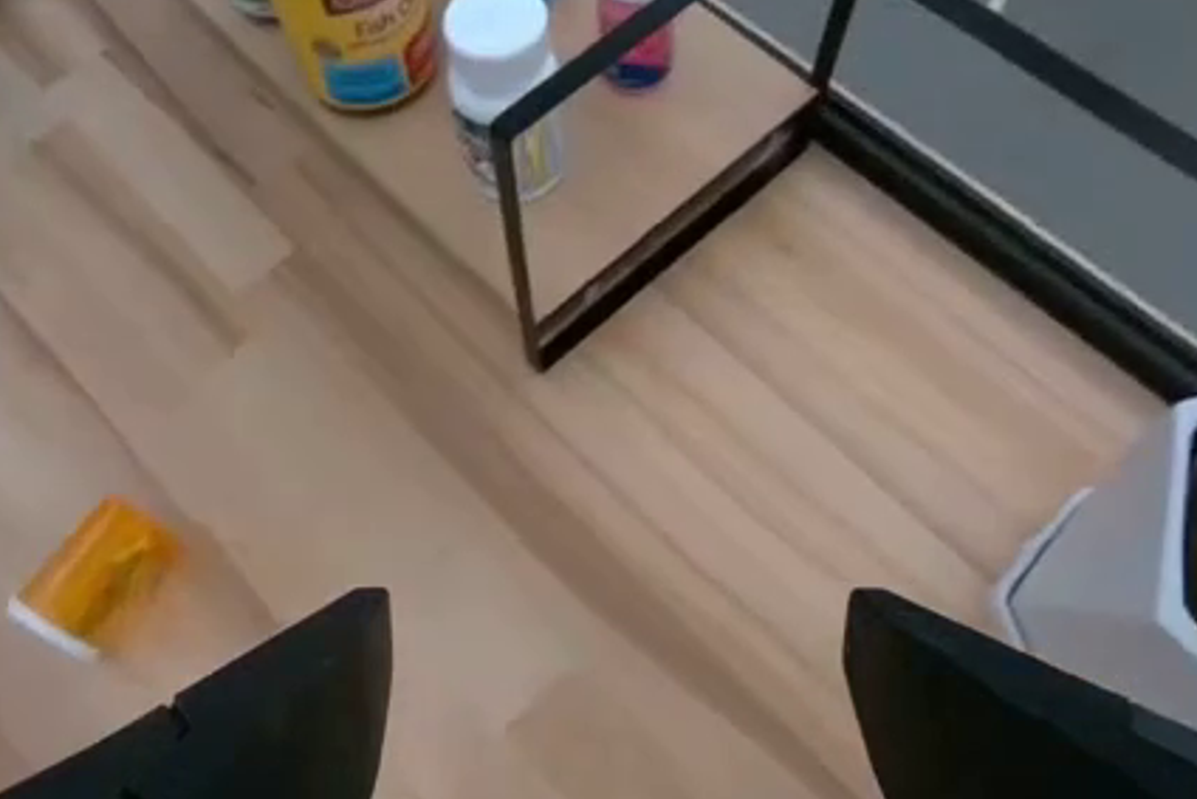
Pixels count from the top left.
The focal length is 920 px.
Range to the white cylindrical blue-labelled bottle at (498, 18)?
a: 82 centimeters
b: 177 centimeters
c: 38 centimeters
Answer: c
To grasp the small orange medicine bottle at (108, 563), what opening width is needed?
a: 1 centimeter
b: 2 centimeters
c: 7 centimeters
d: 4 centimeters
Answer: d
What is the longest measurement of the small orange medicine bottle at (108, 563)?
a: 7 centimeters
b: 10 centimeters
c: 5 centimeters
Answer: a
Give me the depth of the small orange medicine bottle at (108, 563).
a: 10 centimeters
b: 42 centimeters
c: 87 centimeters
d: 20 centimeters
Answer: b
